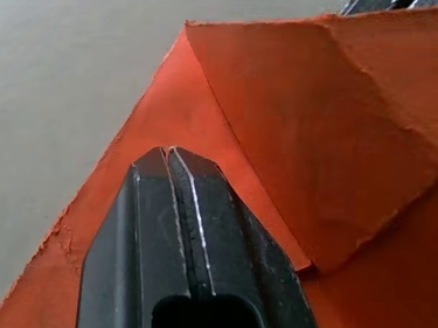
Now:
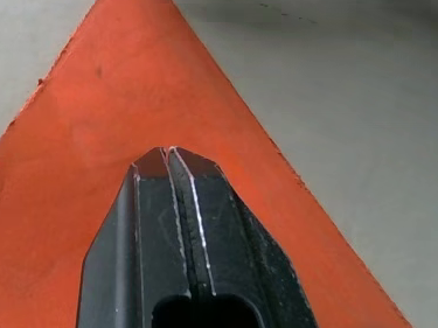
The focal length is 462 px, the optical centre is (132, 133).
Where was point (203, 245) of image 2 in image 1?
on the gripper
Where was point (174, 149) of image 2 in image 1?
on the gripper
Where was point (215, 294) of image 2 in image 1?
on the gripper
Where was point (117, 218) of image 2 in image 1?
on the gripper
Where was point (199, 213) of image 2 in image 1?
on the gripper
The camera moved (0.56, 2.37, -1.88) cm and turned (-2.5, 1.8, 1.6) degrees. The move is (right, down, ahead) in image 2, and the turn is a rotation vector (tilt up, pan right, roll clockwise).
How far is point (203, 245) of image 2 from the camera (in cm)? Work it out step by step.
In image 1: it moves with the camera, so can't triangulate
Depth by eye ≈ 6.3 cm
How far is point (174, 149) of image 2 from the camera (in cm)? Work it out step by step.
In image 1: it moves with the camera, so can't triangulate
Depth by eye ≈ 9.2 cm
